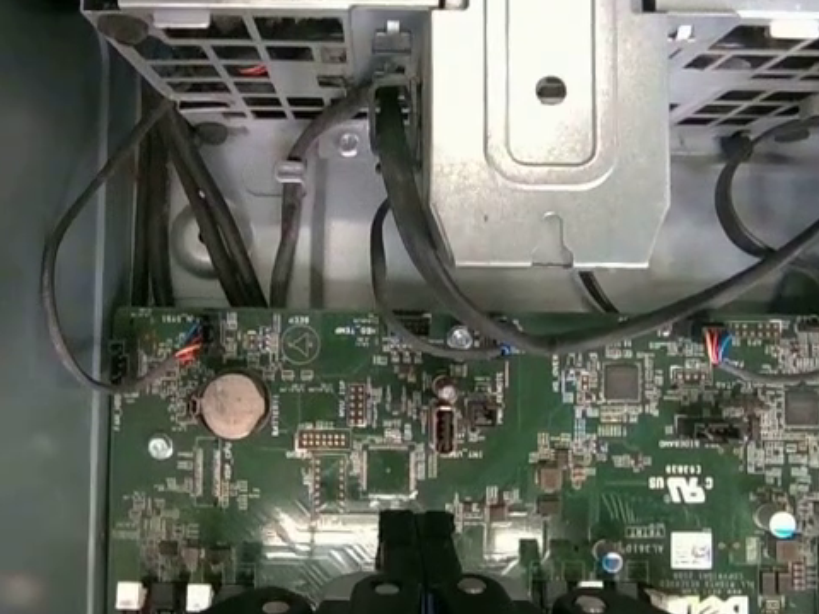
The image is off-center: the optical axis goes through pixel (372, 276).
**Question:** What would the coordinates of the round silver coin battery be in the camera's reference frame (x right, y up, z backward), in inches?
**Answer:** (-1.7, -1.5, -8.2)

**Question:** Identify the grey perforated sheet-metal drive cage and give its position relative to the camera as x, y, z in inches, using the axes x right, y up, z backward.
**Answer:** (1.4, 1.6, -5.4)

